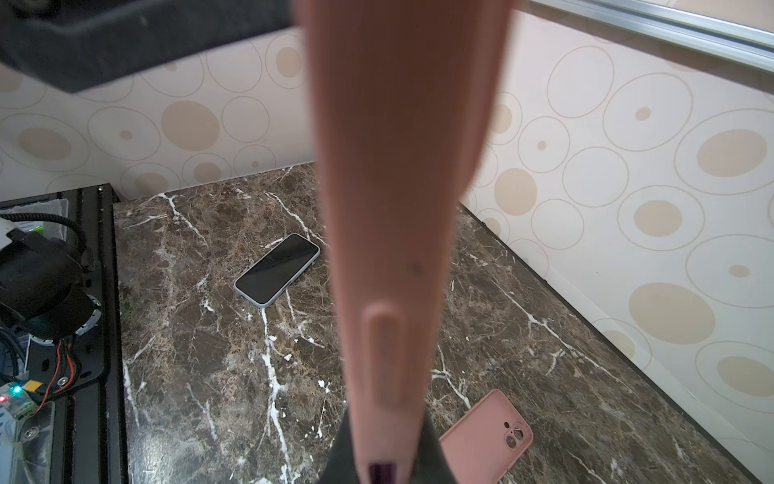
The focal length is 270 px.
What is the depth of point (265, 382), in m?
0.379
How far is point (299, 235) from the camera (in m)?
0.564
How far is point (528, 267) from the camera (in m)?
0.624
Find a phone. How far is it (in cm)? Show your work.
Location: (262, 283)
Endpoints: (247, 298), (307, 239)
Apparent size = sqrt((307 - 247)**2 + (298 - 239)**2) = 84 px
True size ~ 15.0 cm
Depth = focal length * true size / apparent size = 270 * 15.0 / 84 = 48.2 cm
